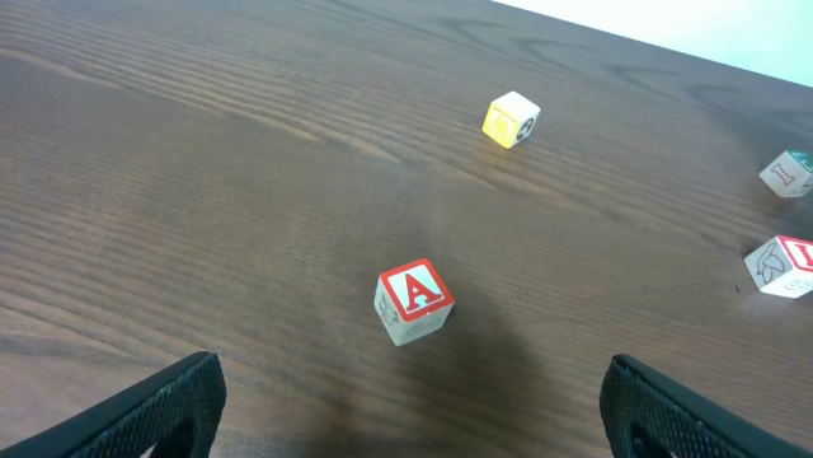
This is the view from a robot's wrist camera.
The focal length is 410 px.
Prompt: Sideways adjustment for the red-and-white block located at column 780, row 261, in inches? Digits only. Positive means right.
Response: 10.0

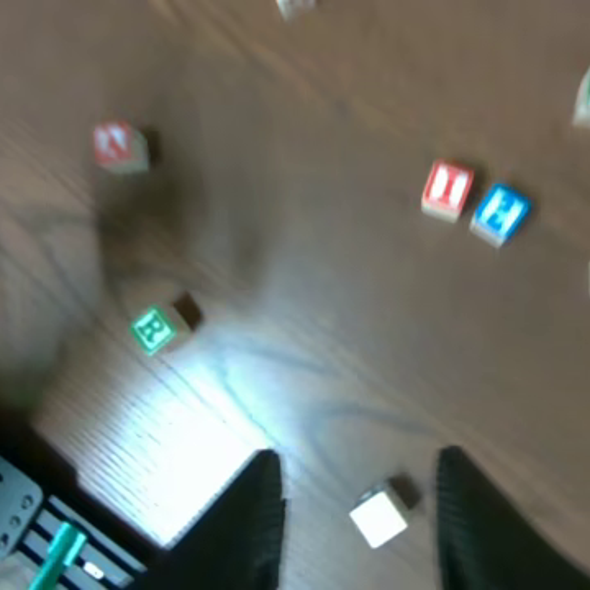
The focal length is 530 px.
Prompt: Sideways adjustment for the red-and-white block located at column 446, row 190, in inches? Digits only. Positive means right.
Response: 2.7

